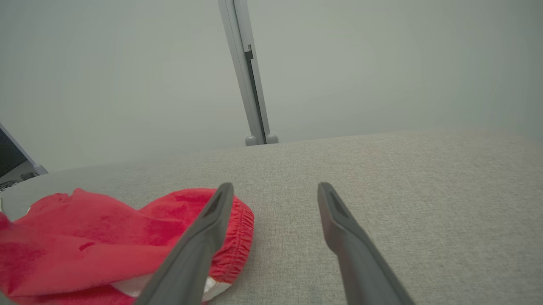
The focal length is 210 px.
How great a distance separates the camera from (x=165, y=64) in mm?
599

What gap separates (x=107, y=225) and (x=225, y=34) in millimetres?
544

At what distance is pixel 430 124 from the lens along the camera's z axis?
624mm

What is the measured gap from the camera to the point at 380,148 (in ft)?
1.02

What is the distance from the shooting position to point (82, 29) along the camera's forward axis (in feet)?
1.83

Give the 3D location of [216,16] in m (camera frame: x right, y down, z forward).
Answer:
(-0.138, -0.391, 0.521)

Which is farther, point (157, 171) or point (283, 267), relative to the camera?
point (157, 171)

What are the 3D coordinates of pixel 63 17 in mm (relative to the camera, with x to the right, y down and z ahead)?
(-574, -427, 541)

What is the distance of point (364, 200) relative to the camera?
8.68 inches

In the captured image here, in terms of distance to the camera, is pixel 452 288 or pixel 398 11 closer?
pixel 452 288

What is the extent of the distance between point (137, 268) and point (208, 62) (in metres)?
0.59

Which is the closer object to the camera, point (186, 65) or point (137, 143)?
point (186, 65)

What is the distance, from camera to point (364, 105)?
0.61m

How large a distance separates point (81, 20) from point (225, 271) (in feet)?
2.61

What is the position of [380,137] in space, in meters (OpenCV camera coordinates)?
(0.183, -0.055, 0.346)

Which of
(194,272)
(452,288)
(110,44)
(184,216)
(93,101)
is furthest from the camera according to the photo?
(93,101)

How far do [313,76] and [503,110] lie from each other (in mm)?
564

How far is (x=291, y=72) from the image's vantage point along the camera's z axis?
58.1cm

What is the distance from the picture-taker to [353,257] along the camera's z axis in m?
0.07

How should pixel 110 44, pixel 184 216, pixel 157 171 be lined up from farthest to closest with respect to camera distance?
pixel 110 44, pixel 157 171, pixel 184 216

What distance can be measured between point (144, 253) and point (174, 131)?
2.168 feet

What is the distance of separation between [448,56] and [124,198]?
0.77 metres

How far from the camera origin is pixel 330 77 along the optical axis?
0.58m
